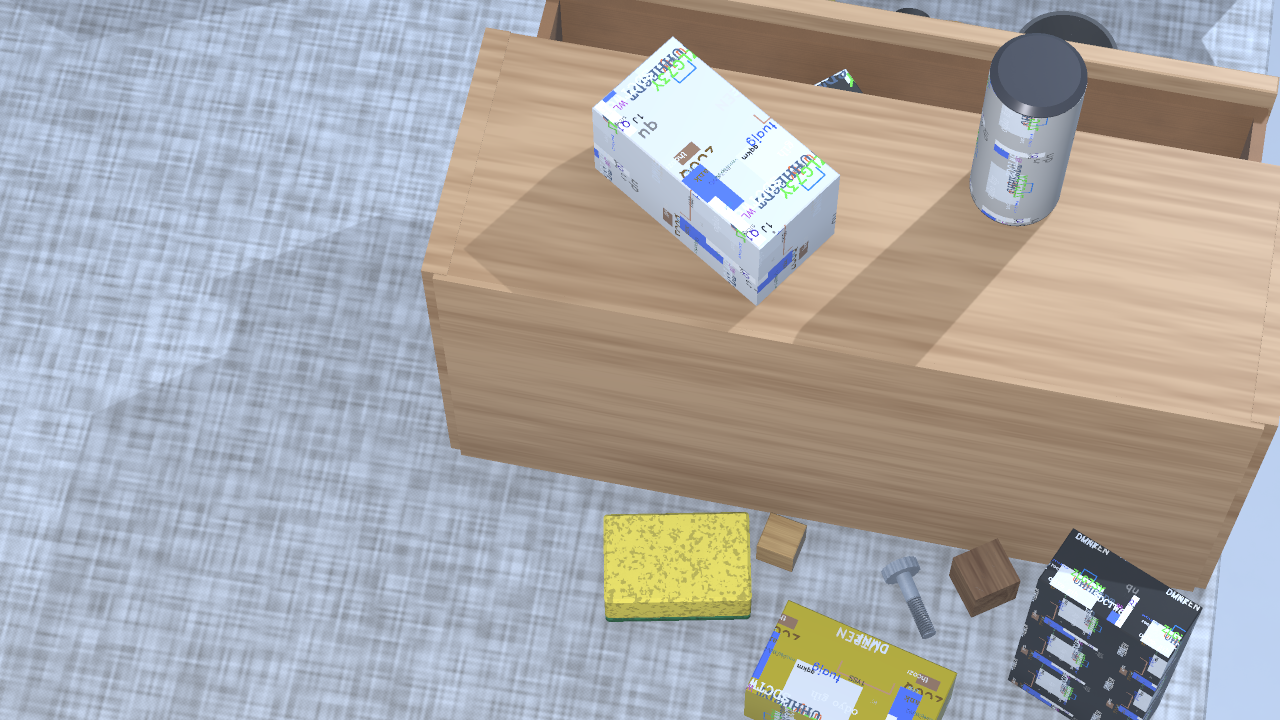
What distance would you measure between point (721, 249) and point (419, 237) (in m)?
0.38

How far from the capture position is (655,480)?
192.8 cm

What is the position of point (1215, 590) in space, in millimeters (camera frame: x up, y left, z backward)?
(-147, -366, -1911)

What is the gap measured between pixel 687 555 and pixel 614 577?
0.05m

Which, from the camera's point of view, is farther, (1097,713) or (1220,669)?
(1220,669)

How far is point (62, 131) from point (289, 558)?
0.36 m

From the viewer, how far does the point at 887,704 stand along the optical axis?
182.8 cm

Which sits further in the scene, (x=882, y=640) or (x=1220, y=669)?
(x=1220, y=669)

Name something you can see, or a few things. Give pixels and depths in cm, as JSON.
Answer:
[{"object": "can", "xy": [1027, 128], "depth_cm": 163.0}, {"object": "cube", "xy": [984, 577], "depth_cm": 188.3}]

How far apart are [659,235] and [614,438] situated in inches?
7.49

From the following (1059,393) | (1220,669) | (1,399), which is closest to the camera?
(1059,393)

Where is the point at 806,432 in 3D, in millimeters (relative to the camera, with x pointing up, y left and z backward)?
(-44, -100, -1812)

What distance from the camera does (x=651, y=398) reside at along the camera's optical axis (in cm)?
181.4

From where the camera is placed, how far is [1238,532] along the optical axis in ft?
9.05

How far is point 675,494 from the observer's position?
194.2 centimetres

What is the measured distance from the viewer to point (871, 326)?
1.71 m

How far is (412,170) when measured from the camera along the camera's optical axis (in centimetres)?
204.7

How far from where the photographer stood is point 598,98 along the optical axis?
1.78m
